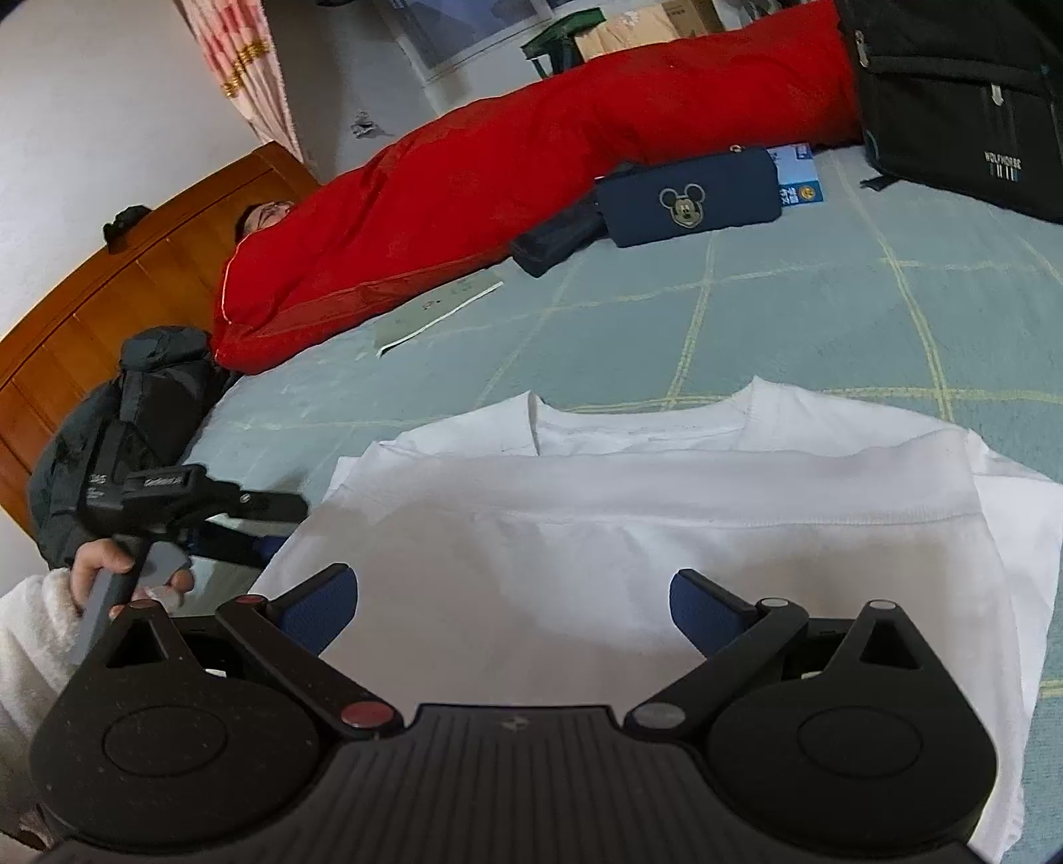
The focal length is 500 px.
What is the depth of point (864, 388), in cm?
21.0
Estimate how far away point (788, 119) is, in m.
0.44
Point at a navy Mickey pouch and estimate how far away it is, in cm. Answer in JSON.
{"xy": [684, 199], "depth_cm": 43.1}
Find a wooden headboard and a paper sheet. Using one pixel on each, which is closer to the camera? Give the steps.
Wooden headboard: pixel (133, 285), depth ≈ 100.9 cm
Paper sheet: pixel (438, 312), depth ≈ 61.6 cm
Compare the depths: 61.6 < 100.9
Closer: paper sheet
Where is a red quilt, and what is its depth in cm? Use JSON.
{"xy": [499, 173], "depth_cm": 64.8}
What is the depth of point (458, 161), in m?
0.70
